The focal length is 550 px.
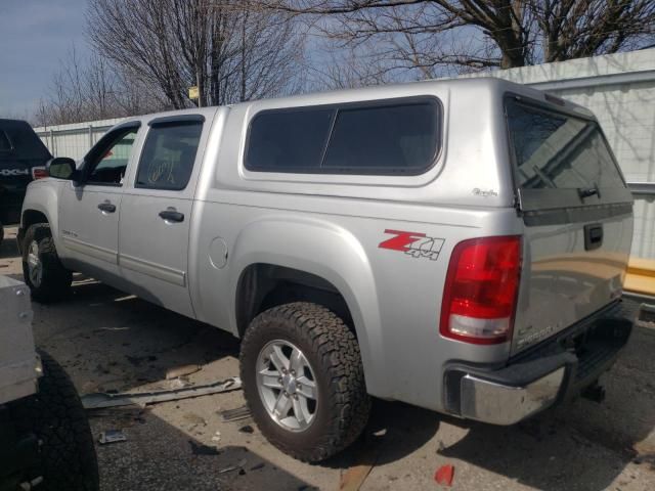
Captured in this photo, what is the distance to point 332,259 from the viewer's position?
266cm

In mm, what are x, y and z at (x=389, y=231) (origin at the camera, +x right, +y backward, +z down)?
(276, -2459, -62)

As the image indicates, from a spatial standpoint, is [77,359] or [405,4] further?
[405,4]

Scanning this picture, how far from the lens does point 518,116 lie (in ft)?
8.47

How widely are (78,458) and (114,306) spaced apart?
3.75 meters

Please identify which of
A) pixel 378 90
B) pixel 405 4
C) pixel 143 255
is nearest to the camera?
pixel 378 90

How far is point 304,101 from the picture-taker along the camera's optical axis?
323 cm

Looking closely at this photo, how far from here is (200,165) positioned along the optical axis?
11.8 ft

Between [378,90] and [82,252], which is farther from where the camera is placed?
[82,252]

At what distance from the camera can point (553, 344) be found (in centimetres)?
255

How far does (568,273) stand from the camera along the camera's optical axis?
2602 millimetres

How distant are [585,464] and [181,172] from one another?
10.0 ft

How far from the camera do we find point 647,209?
562 centimetres

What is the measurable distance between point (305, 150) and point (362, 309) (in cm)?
105

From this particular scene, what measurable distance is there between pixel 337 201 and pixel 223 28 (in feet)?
36.0

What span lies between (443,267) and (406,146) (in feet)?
2.25

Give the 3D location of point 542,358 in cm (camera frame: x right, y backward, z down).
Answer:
(94, -240, 49)

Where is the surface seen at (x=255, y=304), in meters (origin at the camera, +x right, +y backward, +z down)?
(-0.43, -3.28, 0.35)

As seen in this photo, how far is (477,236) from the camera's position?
2.20 metres

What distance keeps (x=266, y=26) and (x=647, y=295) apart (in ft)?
32.0

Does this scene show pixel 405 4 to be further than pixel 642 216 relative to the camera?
Yes

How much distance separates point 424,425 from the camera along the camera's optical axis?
3393 mm

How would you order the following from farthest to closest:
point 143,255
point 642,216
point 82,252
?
1. point 642,216
2. point 82,252
3. point 143,255
